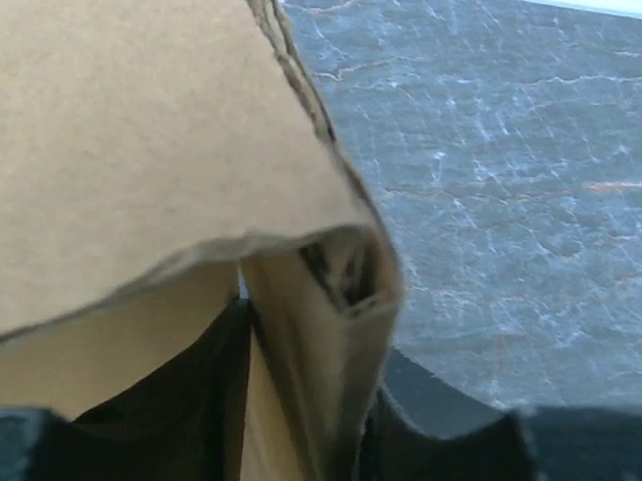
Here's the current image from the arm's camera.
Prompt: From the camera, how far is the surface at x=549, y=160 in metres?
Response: Roughly 0.302 meters.

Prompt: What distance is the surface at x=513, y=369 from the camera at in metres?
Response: Roughly 0.233 meters.

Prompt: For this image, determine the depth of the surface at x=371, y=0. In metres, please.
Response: Roughly 0.369 meters.

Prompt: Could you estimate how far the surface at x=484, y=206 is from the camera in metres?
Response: Roughly 0.280 meters.

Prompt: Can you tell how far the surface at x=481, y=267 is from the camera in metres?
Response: Roughly 0.259 meters.

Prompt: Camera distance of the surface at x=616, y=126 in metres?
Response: Roughly 0.322 meters.

